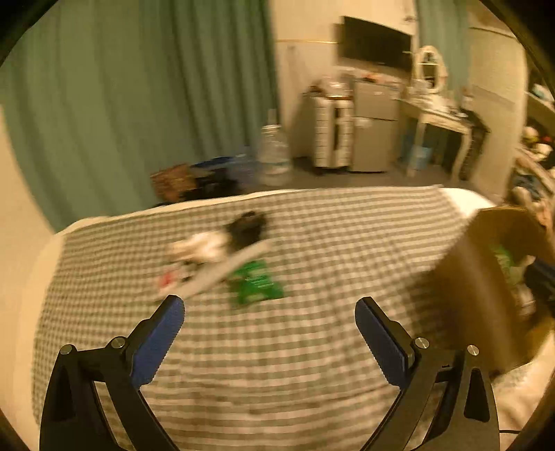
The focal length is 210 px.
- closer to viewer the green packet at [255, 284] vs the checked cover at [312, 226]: The green packet
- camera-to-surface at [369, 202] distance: 446 millimeters
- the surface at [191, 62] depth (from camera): 1362 millimeters
